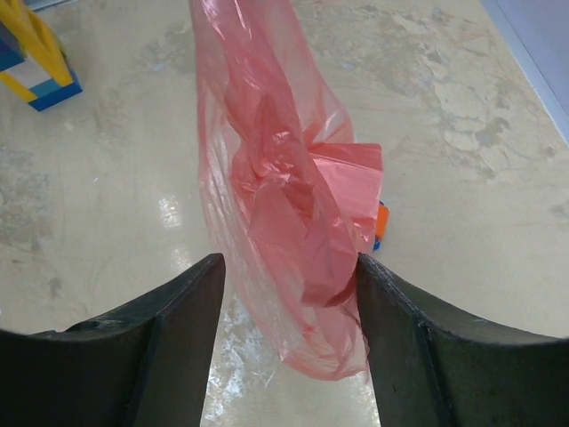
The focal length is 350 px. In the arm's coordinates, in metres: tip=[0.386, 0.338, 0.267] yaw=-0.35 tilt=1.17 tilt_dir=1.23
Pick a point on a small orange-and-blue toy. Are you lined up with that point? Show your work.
Small orange-and-blue toy: at (386, 211)
Where the gripper would land if it went straight down: (297, 299)
Error right in the picture ≈ 0.095 m
Error up in the picture ≈ 0.087 m
Picture right, in the arm's axes = (cos(yaw), sin(yaw)) = (cos(-0.35), sin(-0.35)) = (0.939, -0.343)
Picture up, in the arm's axes = (-sin(yaw), cos(yaw)) = (0.343, 0.939)
Move = error right · picture right + error up · picture up = 0.095 · (0.939, -0.343) + 0.087 · (0.343, 0.939) = (0.119, 0.049) m
New position = tip + move = (0.386, 0.338) + (0.119, 0.049) = (0.505, 0.387) m
Distance to move = √(0.119² + 0.049²) = 0.129 m
Lined up (within 0.02 m)? 0.129 ≥ 0.02, so no
